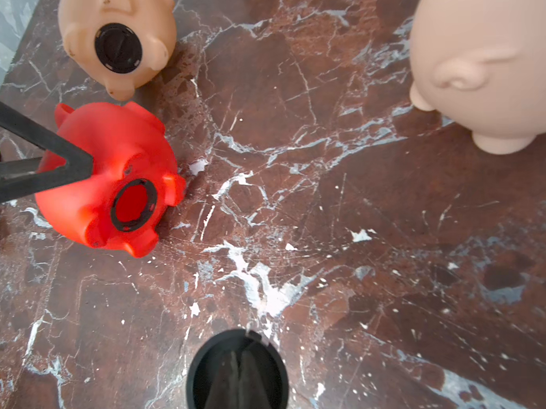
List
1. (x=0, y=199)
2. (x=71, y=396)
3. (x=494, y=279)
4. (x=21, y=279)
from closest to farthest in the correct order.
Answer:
(x=0, y=199) → (x=494, y=279) → (x=71, y=396) → (x=21, y=279)

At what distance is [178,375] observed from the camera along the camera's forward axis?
0.680 feet

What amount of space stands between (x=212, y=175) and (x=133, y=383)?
189 mm

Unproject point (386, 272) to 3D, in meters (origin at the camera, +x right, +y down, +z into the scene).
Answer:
(0.072, 0.042, 0.186)

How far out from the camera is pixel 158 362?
0.707 feet

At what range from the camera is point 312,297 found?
0.640ft

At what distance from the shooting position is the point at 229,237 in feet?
0.74

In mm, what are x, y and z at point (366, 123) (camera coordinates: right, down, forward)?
(69, -58, 218)

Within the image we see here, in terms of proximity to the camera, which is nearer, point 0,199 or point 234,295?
point 0,199

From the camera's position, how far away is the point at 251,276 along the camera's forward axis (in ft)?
0.69

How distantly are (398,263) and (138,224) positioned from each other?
196mm

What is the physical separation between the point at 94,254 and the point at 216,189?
6.40 inches

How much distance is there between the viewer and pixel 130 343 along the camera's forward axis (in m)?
0.23

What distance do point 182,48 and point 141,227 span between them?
217 mm

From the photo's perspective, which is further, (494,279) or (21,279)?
(21,279)

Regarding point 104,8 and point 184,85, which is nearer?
point 104,8

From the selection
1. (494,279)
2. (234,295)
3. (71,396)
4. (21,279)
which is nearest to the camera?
(494,279)

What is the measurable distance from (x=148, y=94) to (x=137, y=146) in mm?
159

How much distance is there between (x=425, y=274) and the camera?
0.591ft

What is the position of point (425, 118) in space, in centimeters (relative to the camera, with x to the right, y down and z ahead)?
(10.4, -5.6, 20.6)

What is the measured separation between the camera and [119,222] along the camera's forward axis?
0.640ft

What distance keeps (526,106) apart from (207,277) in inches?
8.38

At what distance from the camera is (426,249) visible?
0.18 metres
